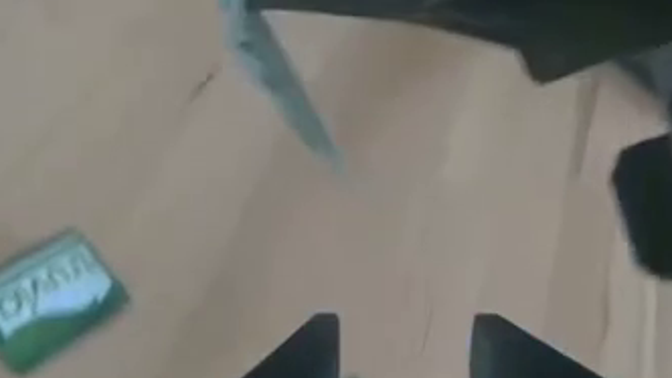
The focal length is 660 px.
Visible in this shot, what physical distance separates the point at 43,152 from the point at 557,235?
1.037 feet

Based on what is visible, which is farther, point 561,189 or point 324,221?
point 561,189

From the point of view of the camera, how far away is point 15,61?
11.82 inches

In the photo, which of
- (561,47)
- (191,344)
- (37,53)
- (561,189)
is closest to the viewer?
(561,47)

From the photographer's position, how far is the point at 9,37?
30.5 centimetres

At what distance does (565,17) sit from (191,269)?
203 millimetres

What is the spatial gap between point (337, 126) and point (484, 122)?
4.89 inches

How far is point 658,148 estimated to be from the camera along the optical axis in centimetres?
16.5

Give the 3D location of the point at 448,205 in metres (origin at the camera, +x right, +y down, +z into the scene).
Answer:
(0.068, 0.010, 0.397)

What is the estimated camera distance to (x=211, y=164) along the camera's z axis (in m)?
0.33

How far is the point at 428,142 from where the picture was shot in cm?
41.5

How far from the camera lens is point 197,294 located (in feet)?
0.95

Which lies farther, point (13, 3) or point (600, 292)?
point (600, 292)

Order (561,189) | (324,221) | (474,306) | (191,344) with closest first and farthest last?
(191,344)
(324,221)
(474,306)
(561,189)

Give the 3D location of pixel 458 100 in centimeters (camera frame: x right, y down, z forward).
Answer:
(8.3, -5.9, 45.1)

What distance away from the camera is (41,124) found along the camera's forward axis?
0.29 m

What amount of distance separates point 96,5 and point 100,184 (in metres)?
0.10

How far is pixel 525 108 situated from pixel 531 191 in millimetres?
74

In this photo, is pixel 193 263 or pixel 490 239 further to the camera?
pixel 490 239

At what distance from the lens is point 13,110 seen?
28.9 centimetres

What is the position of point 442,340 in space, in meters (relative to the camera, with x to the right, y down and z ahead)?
(0.057, 0.082, 0.346)

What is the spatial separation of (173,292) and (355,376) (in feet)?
0.31

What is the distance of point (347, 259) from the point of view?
340 millimetres
